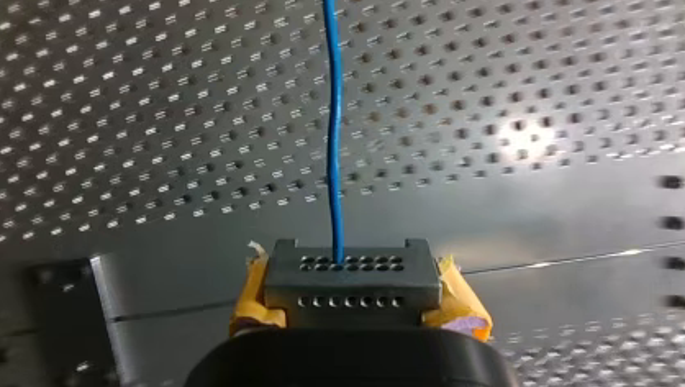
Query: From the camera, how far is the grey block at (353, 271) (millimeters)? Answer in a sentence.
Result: The camera is 121 mm from the grey block at (353, 271).
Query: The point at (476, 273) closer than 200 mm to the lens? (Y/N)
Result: N
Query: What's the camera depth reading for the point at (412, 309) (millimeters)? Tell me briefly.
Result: About 117 mm from the camera.
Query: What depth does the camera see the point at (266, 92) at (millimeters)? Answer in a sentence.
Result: The point at (266, 92) sits about 339 mm away.
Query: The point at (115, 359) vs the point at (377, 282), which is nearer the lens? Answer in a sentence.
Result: That's the point at (377, 282).
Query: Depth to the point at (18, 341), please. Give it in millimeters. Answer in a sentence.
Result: The point at (18, 341) sits about 354 mm away.
